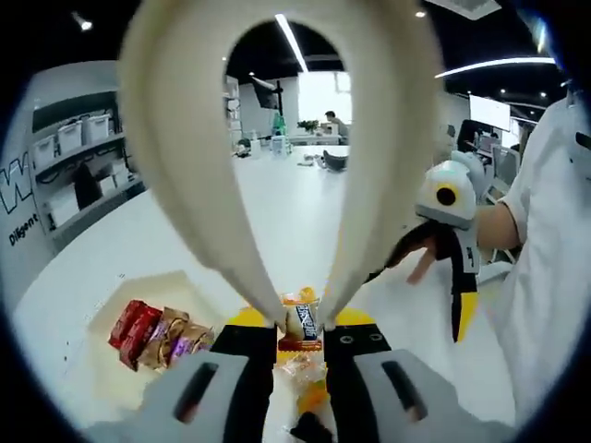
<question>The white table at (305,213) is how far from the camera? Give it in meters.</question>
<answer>0.442 m</answer>
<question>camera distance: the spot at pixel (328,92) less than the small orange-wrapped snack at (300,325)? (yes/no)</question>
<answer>No</answer>
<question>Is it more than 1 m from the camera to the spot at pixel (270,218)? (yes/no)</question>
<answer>No</answer>
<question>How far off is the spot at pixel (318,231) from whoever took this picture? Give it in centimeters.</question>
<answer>36.9 cm</answer>
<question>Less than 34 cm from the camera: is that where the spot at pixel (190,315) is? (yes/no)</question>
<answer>Yes</answer>
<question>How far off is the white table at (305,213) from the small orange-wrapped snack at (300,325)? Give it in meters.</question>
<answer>0.352 m</answer>
